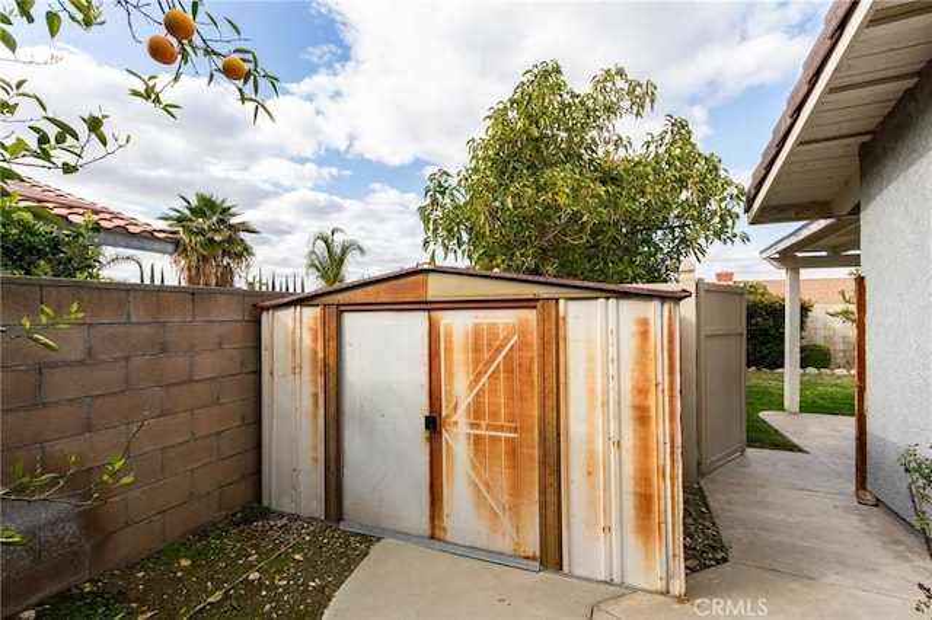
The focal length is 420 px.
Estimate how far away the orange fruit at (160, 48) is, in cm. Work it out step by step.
Endpoints: (146, 50), (178, 50)
Real span ~ 10.8 cm
Span in the image = 178 - 146 = 32 px
Depth = focal length * real span / span in the image = 420 * 10.8 / 32 = 141.8 cm
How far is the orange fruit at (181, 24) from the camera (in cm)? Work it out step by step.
Endpoints: (179, 8), (179, 41)
Real span ~ 10.9 cm
Span in the image = 41 - 8 = 33 px
Depth = focal length * real span / span in the image = 420 * 10.9 / 33 = 138.7 cm
